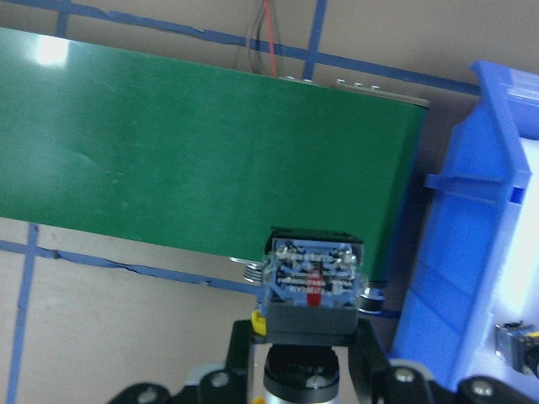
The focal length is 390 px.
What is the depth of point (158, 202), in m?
0.320
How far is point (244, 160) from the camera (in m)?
0.319
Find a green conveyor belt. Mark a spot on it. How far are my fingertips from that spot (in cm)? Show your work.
Where the fingertips would meet: pixel (300, 343), depth ≈ 16.0 cm
Green conveyor belt: pixel (128, 145), depth ≈ 31.6 cm
Forward = object depth - fingertip depth = 31.6 - 16.0 = 15.6 cm
Right of the fingertips ≈ -12.7 cm
Down from the fingertips ≈ -10.4 cm
Straight-line distance = sqrt(forward^2 + right^2 + down^2) = sqrt(15.6^2 + (-12.7)^2 + (-10.4)^2) = 22.6 cm
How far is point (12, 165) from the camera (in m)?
0.315
